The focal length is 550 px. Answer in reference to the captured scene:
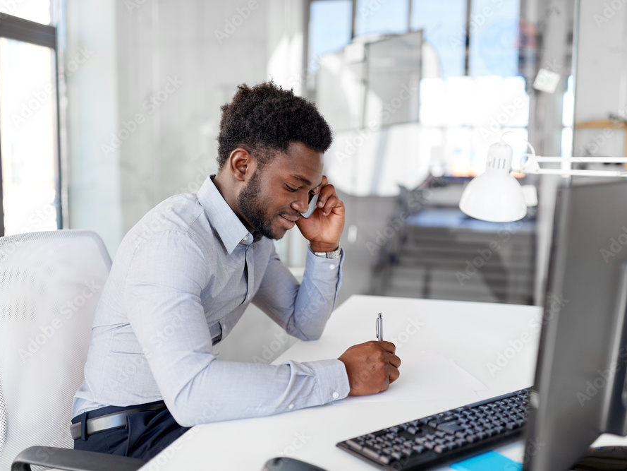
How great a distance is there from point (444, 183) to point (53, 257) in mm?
2939

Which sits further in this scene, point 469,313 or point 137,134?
point 137,134

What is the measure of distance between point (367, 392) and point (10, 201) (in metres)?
3.47

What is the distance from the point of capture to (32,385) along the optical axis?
1140 mm

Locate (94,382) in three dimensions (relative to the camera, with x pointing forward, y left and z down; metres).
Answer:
(1.17, 0.46, 0.31)

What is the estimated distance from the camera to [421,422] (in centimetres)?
88

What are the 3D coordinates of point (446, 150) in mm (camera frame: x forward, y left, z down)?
(3727, -903, -573)

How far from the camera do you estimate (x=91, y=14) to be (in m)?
3.91

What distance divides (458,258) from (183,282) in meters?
3.08

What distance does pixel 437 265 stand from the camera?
3893 millimetres

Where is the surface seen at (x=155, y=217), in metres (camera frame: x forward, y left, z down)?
(1.16, 0.33, -0.04)

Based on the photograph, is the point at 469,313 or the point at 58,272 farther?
the point at 469,313

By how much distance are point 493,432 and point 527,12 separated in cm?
335

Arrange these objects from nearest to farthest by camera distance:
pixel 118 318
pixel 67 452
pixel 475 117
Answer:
pixel 67 452
pixel 118 318
pixel 475 117

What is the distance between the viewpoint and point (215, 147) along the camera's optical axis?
401 cm

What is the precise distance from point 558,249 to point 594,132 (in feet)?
11.2

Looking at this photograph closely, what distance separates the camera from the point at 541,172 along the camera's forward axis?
1335 millimetres

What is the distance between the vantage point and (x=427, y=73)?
3726 millimetres

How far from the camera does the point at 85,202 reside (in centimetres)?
407

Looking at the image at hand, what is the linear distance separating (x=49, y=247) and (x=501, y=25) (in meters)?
3.24

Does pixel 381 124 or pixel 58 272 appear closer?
pixel 58 272

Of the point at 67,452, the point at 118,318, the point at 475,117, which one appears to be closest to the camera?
the point at 67,452

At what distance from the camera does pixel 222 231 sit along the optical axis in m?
1.22
